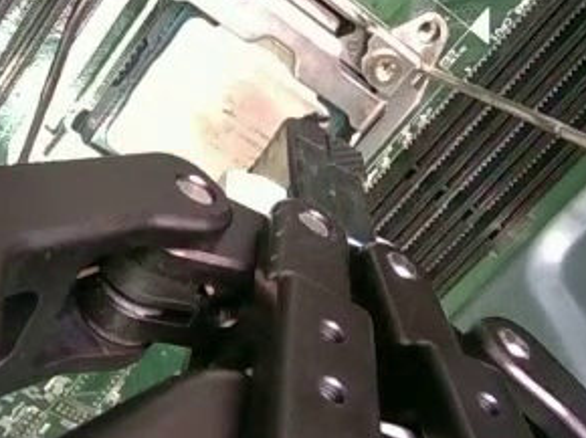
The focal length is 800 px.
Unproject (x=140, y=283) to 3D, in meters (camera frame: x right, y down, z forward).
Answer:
(-0.021, 0.009, 0.111)

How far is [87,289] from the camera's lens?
0.111 m

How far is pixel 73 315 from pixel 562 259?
5.80 inches

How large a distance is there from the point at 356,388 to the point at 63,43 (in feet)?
0.407

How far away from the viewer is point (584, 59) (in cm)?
19.6

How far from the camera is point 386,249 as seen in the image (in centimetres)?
13.6

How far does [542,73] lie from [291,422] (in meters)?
0.143

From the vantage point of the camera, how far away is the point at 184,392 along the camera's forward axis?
0.084 m

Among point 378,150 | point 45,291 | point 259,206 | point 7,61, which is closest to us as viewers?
point 45,291

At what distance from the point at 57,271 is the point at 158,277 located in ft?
0.061

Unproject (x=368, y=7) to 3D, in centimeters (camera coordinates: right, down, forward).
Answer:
(1.7, -4.9, 18.7)

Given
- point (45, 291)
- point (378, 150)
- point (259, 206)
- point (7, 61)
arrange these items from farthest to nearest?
point (378, 150)
point (7, 61)
point (259, 206)
point (45, 291)

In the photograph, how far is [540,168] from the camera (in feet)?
0.689

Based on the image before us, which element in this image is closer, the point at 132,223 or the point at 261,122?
the point at 132,223

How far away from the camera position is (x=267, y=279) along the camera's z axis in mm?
108

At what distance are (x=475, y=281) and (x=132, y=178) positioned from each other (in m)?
0.138

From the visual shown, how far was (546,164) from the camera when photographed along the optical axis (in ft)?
0.686

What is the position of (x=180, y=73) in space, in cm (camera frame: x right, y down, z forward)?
(-2.6, -3.3, 18.1)

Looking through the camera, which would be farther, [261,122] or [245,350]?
[261,122]

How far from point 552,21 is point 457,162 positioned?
40mm

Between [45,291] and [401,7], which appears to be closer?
[45,291]

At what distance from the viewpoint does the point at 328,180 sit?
0.151 m

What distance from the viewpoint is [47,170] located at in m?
0.101
